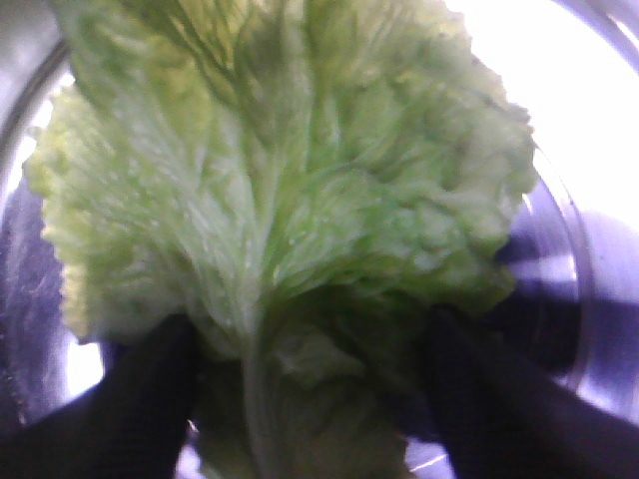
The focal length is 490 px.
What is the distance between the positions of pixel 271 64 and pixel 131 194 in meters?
0.039

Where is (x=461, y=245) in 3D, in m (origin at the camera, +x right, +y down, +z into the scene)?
(0.033, 0.006, 0.103)

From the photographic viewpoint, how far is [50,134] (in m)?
0.103

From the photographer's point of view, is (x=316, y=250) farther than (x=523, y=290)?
No

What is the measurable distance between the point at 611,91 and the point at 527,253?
0.136 ft

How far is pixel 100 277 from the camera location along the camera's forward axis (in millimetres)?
109

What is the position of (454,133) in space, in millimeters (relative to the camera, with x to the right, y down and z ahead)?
(30, -17, 98)

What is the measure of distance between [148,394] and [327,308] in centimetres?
3.9

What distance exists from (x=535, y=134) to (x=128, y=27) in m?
0.093

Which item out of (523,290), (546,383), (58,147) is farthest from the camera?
(523,290)

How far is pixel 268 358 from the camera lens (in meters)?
0.103

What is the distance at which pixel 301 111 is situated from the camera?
0.098 metres

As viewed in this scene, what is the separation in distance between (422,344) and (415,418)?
1.9 cm

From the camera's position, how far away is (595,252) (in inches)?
4.65

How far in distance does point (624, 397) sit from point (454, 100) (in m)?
0.082

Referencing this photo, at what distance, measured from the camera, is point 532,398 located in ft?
0.254

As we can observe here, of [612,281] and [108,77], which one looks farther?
[612,281]

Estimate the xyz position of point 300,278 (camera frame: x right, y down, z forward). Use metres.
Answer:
(-0.001, 0.013, 0.103)

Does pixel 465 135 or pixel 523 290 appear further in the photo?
pixel 523 290

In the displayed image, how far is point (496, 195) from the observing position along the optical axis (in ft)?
0.329

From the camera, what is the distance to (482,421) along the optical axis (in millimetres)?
87

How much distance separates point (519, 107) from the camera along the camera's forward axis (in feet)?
0.328

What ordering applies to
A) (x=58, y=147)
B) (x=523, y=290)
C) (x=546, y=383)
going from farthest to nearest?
(x=523, y=290), (x=58, y=147), (x=546, y=383)
